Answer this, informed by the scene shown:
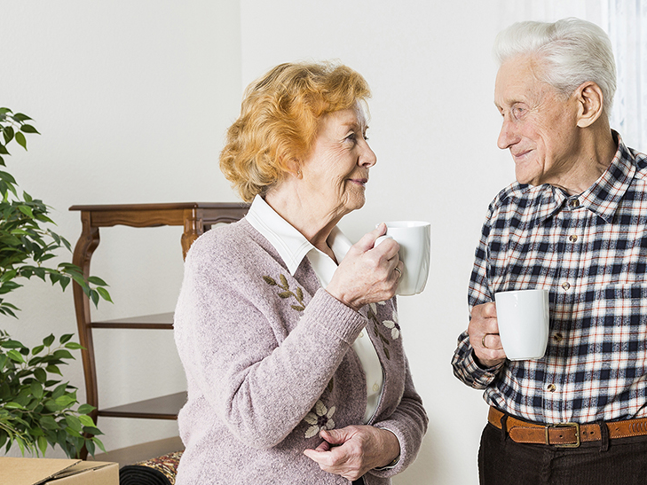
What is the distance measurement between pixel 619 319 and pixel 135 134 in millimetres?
2276

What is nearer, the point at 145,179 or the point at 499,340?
the point at 499,340

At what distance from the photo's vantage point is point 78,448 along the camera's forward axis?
210 cm

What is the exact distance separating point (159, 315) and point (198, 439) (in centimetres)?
186

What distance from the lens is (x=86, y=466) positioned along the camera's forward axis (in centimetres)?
170

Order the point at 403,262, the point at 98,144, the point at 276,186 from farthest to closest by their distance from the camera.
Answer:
the point at 98,144
the point at 276,186
the point at 403,262

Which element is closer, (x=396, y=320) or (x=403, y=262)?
(x=403, y=262)

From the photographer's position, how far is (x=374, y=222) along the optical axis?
130 inches

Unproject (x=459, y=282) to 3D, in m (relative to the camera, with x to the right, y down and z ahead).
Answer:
(0.49, 0.14, 3.12)

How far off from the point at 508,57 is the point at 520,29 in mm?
45

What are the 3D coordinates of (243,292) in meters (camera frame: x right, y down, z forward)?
(-0.10, 0.06, 1.08)

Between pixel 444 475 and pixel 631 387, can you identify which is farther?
pixel 444 475

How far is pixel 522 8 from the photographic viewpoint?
2.91 metres

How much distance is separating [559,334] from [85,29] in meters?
2.23

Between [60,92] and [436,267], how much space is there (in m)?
1.38

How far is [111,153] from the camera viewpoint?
303cm

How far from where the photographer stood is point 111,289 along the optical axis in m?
3.08

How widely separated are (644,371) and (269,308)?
0.54m

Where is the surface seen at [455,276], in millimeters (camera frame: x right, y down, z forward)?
(475, 121, 3125)

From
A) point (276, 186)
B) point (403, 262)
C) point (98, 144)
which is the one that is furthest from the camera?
point (98, 144)

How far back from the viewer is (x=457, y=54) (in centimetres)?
309

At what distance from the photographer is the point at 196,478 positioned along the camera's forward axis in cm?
113

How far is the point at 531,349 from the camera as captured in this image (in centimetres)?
107
